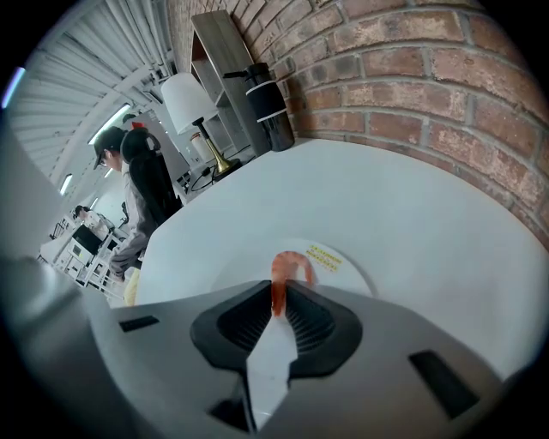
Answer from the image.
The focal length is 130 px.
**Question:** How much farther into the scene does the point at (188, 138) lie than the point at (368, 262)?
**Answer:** ~772mm

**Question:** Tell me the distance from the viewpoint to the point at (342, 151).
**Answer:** ~250mm

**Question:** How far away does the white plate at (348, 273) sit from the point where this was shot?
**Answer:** ~92mm

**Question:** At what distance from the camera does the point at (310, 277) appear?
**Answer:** ~113mm

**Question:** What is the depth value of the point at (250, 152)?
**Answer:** ~544mm

